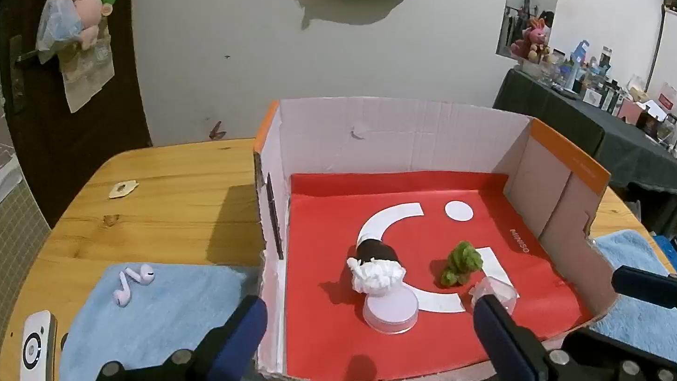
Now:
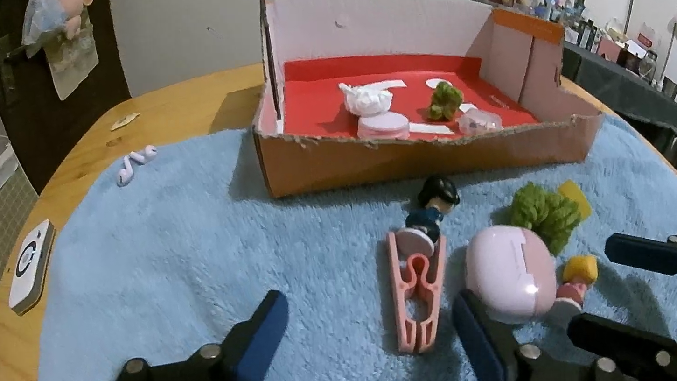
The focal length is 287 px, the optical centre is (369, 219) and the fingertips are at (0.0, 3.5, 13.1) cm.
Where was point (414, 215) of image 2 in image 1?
out of view
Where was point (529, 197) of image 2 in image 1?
out of view
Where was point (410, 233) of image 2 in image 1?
out of view
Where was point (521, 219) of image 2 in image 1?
out of view
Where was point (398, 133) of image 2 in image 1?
[406, 326]
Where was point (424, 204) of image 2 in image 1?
out of view
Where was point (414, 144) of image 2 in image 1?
out of view
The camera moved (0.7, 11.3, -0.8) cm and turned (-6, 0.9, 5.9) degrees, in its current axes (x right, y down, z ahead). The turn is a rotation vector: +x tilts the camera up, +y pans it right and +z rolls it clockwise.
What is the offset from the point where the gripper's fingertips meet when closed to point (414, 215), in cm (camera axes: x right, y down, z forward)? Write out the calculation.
In image 1: out of view, so can't triangulate
Estimated depth ≈ 14.8 cm
Right of the camera = (x - centre x) × depth / focal length = (414 - 369) × 14.8 / 287 = 2.3 cm
Down from the camera = (y - centre y) × depth / focal length = (215 - 219) × 14.8 / 287 = -0.2 cm
Offset = (right, down, depth) - fingertips = (2.3, -0.2, 14.8) - (0.0, 3.5, 13.1) = (2.3, -3.7, 1.7) cm
Is that point where the fingertips would close? no
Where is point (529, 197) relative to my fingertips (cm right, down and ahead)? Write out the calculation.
In image 1: out of view, so can't triangulate
Estimated depth ≈ 14.7 cm
Right of the camera ≈ 9.3 cm
Down from the camera ≈ -1.3 cm
Offset = (right, down, depth) - fingertips = (9.3, -1.3, 14.7) - (0.0, 3.5, 13.1) = (9.3, -4.8, 1.6) cm
Is that point where the fingertips would close? no
